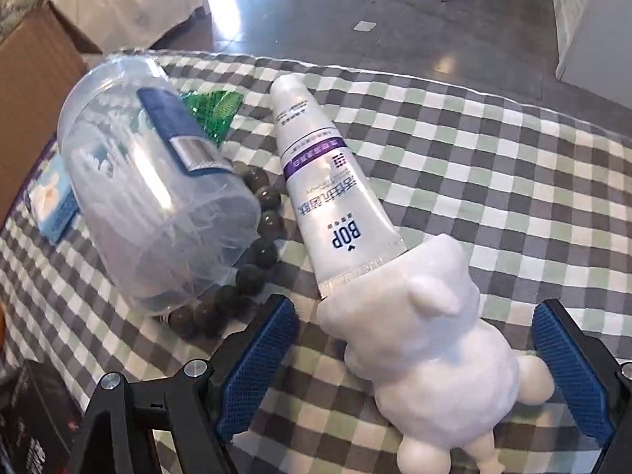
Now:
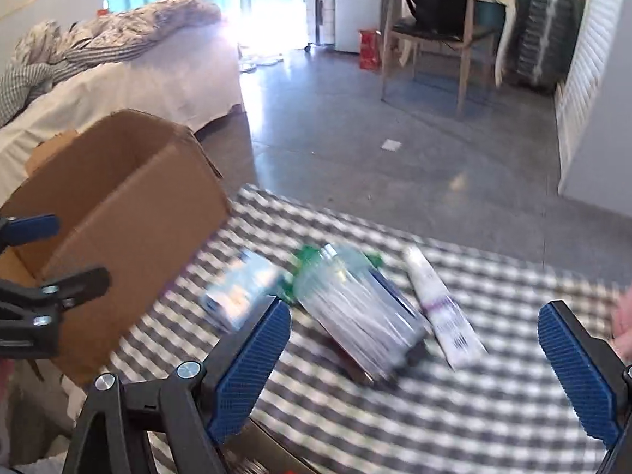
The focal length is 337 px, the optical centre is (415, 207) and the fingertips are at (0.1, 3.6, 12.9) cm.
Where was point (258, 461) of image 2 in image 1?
[39, 442]
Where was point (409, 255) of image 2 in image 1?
[282, 84]
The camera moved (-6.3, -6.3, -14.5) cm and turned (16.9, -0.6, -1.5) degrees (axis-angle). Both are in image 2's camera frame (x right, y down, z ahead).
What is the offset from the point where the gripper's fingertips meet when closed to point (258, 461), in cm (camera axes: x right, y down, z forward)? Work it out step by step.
Match in image 1: (39, 442)
Lens distortion: too large to triangulate
Estimated depth ≈ 15.5 cm
Right of the camera ≈ -10.3 cm
Down from the camera ≈ 16.6 cm
Offset = (right, down, depth) - fingertips = (-10.3, 16.6, 15.5) - (0.1, 3.6, 12.9) = (-10.4, 13.0, 2.6) cm
Between the fingers? no
